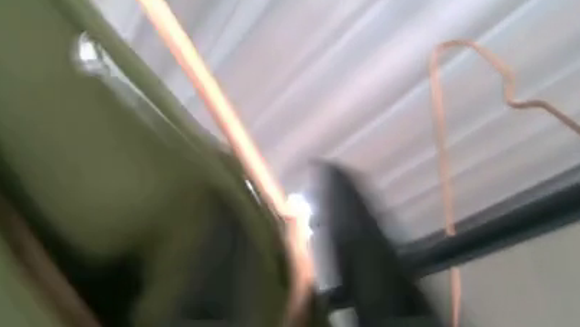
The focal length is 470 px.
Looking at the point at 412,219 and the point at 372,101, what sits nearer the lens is the point at 372,101.
